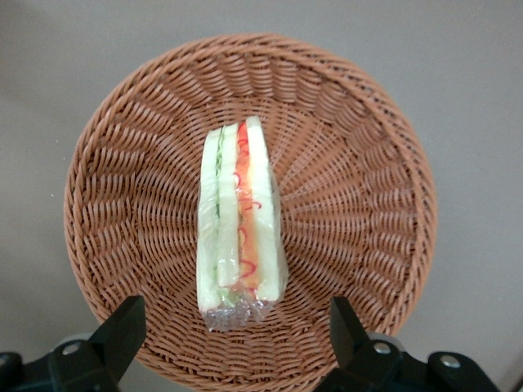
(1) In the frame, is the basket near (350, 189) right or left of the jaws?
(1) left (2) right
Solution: (2)
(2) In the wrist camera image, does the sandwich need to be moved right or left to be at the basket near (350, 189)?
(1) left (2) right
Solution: (2)
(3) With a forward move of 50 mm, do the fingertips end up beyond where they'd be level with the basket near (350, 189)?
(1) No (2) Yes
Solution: (1)
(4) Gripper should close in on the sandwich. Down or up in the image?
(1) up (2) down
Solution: (1)
